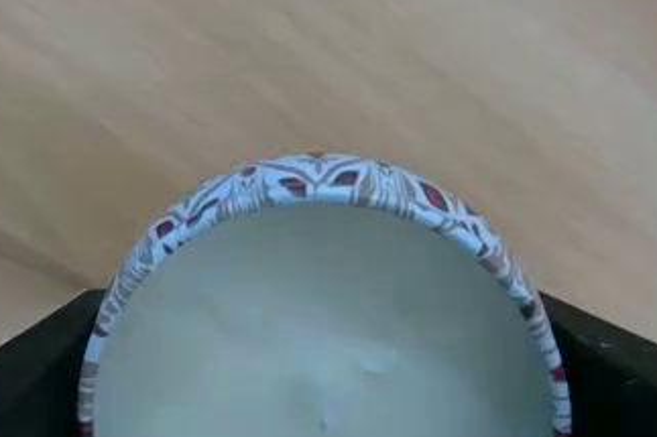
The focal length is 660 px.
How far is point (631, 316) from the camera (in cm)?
13.3
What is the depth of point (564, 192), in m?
0.127
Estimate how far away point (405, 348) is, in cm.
8.3
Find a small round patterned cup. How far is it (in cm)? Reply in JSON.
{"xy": [324, 389], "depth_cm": 8.5}
